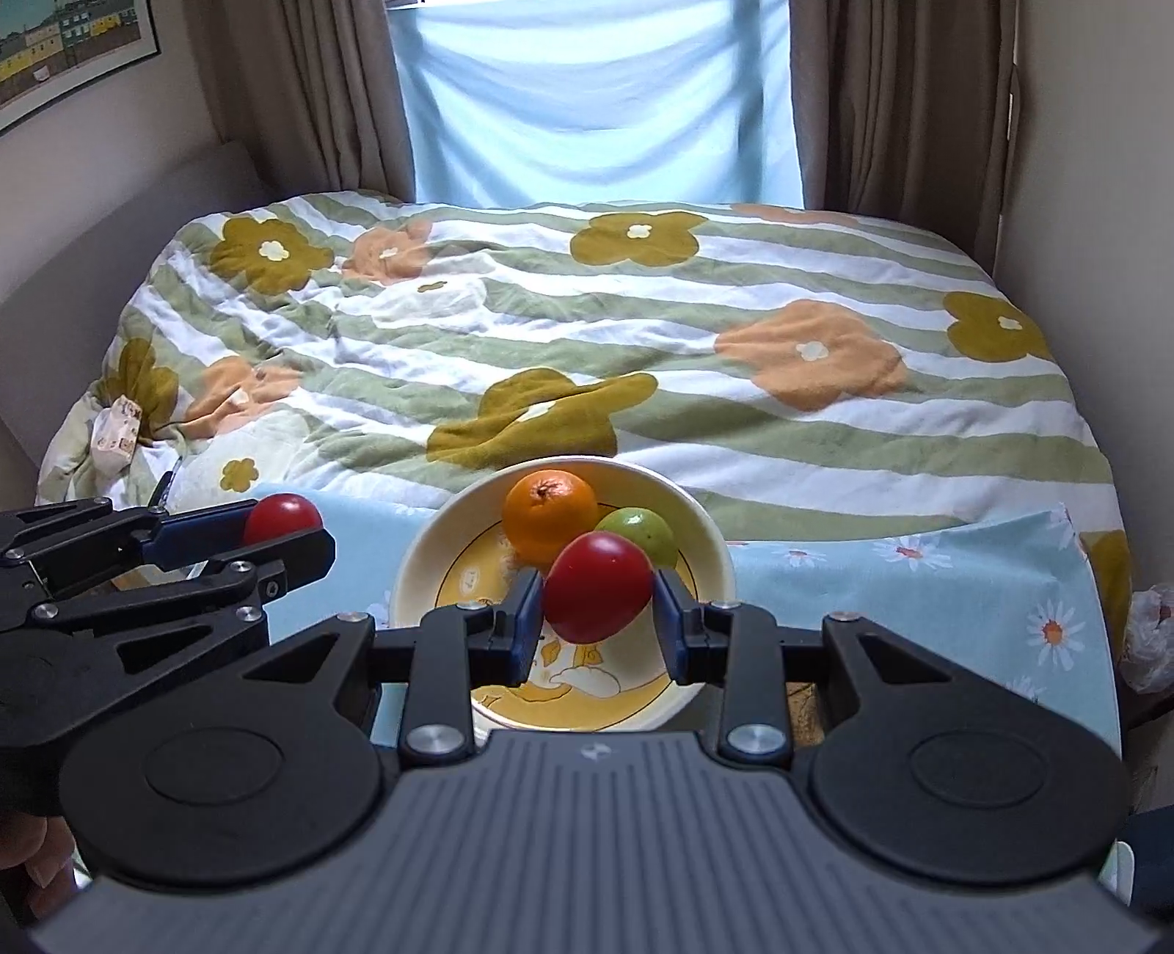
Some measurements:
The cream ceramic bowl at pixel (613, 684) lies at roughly 284mm from the camera.
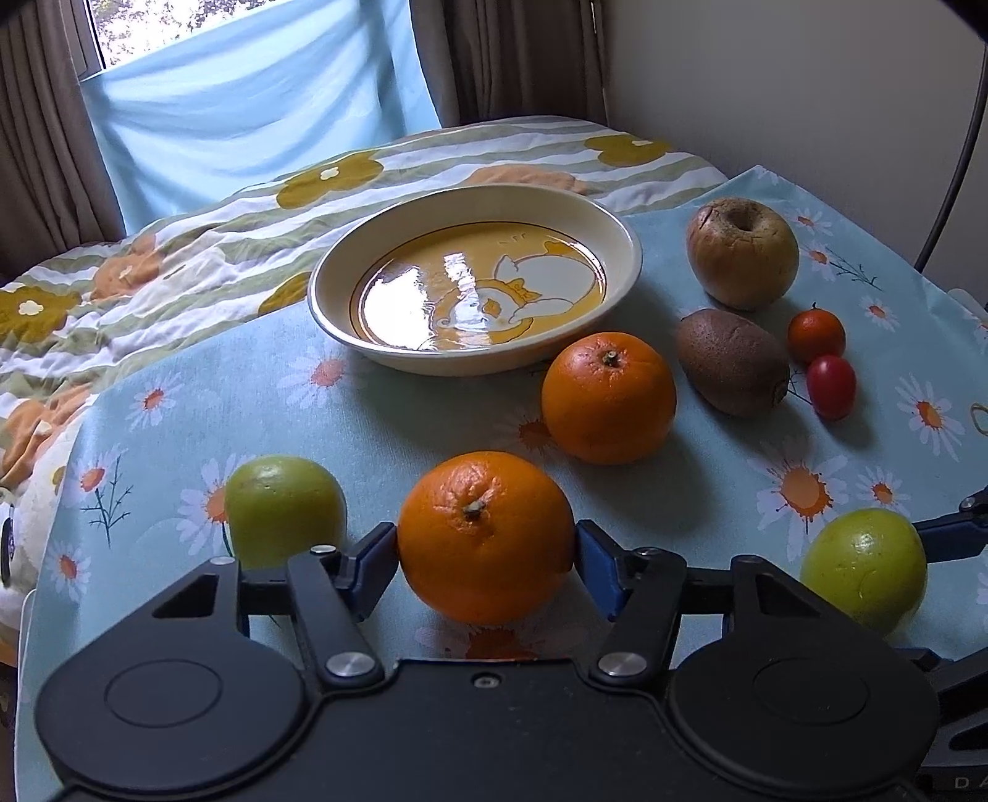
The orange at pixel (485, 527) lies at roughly 128mm from the camera.
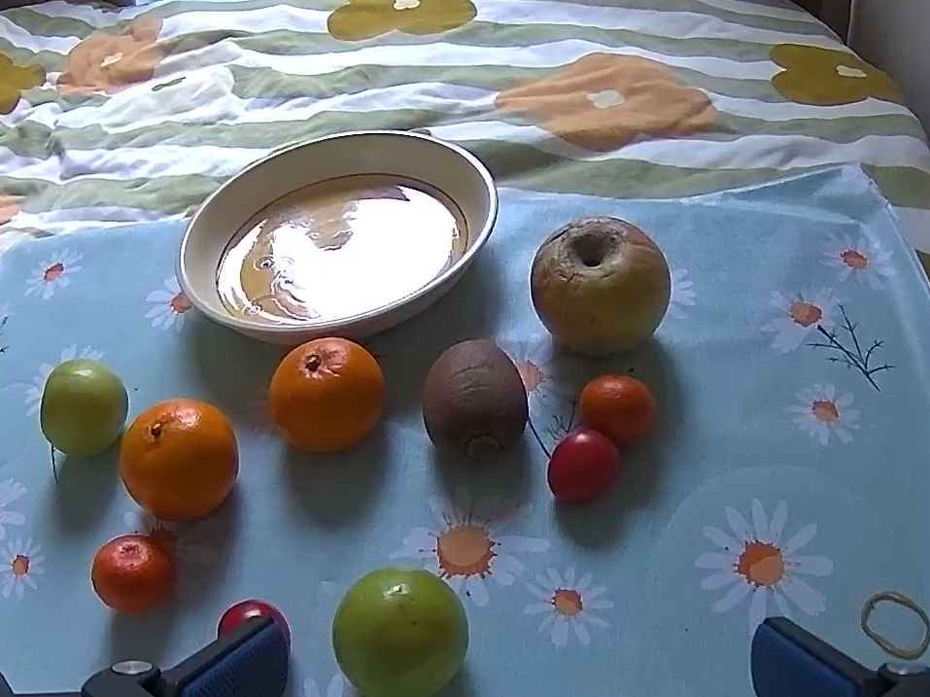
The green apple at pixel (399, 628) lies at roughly 256mm from the camera.
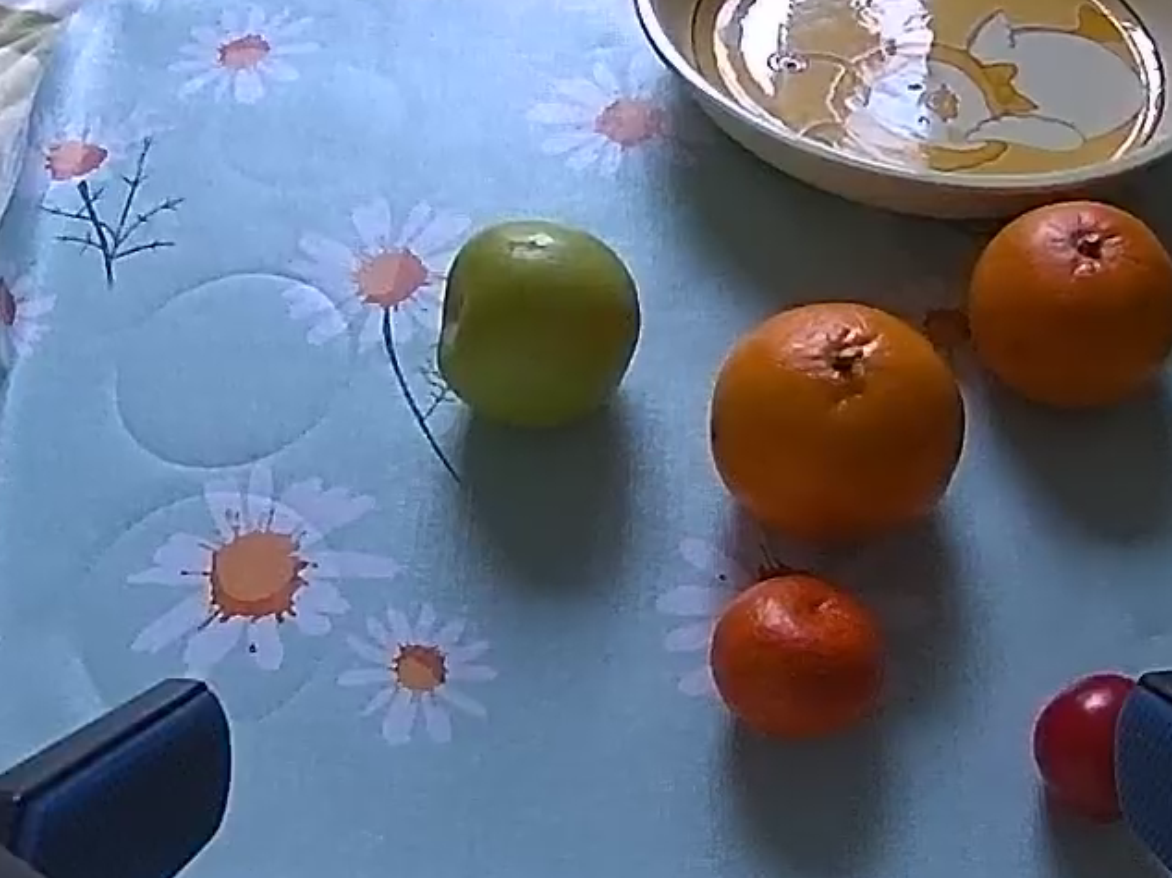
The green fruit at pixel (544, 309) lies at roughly 336mm from the camera.
